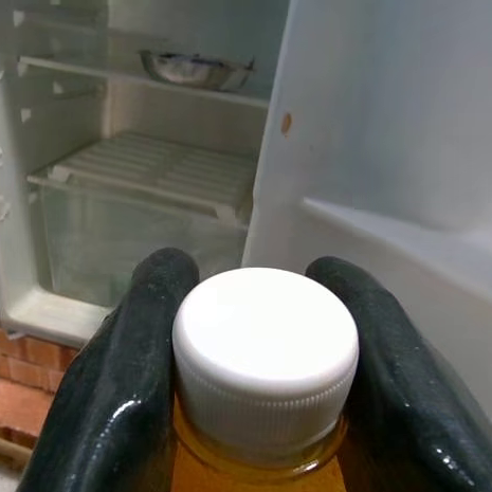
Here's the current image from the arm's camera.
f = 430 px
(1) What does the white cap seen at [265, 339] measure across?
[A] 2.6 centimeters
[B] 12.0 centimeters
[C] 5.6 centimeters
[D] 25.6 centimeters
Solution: [A] 2.6 centimeters
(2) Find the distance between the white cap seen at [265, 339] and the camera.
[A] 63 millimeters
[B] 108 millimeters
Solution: [A] 63 millimeters
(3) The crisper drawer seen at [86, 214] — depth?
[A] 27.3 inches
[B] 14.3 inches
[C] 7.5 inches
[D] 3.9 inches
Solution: [A] 27.3 inches
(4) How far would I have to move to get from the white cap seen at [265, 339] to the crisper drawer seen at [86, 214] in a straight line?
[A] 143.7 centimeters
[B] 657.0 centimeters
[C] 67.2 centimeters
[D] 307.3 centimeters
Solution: [C] 67.2 centimeters
